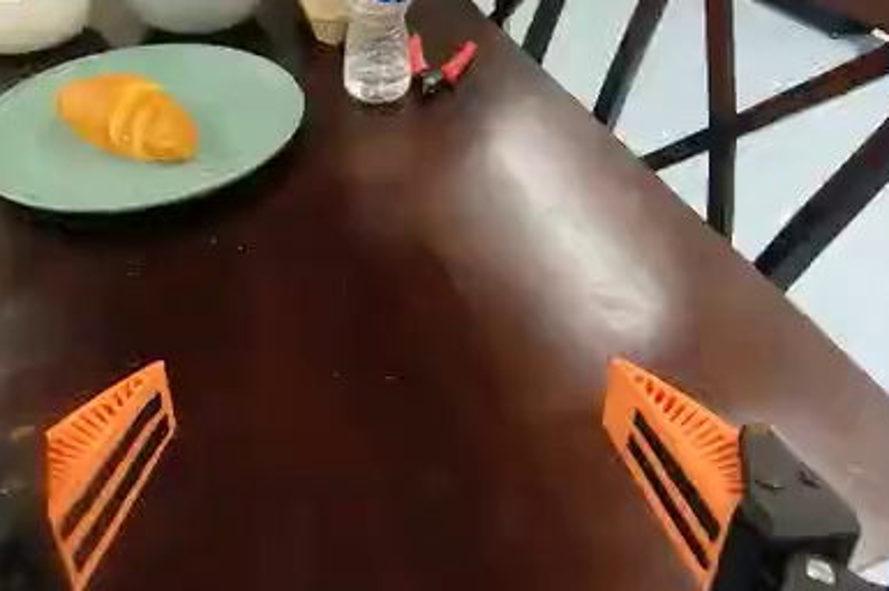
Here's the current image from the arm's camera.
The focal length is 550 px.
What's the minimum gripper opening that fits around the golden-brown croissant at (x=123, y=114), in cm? 6
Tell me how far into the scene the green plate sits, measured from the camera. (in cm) 48
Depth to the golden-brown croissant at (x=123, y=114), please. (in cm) 41
